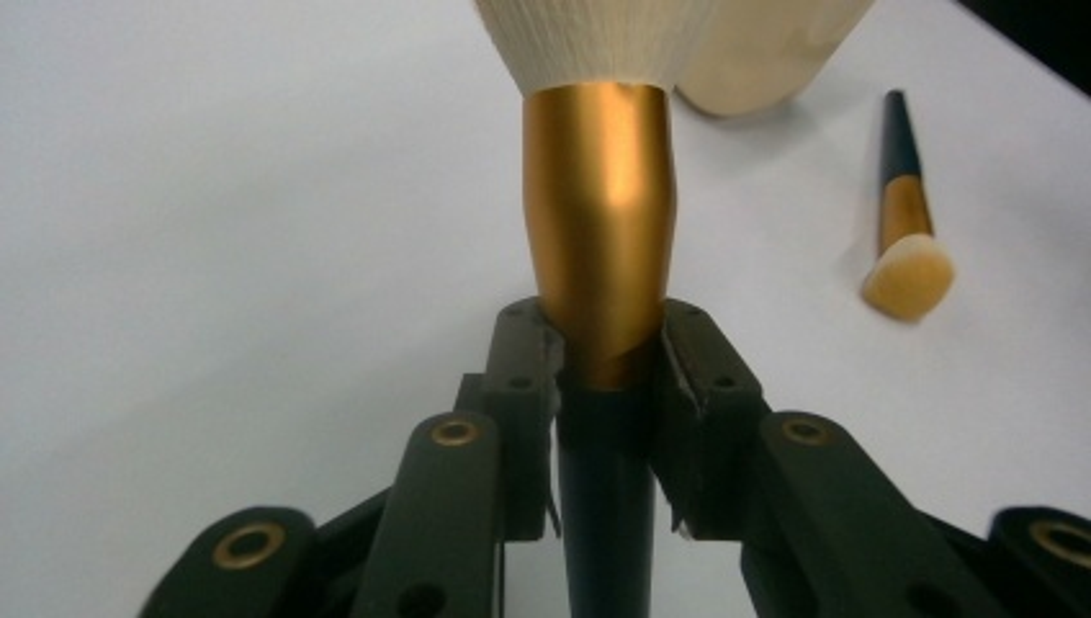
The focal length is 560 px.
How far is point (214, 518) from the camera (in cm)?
13.9
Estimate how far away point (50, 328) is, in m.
0.151
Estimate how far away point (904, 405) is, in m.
0.216
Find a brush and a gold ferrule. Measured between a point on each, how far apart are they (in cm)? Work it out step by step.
Brush: pixel (907, 284), depth ≈ 22.6 cm
Gold ferrule: pixel (595, 127), depth ≈ 7.0 cm
Difference across the image ≈ 14.1 cm
Depth difference = 22.6 − 7.0 = 15.6 cm
Distance = √(difference across the image² + depth difference²) = √(14.1² + 15.6²) = 21.0 cm
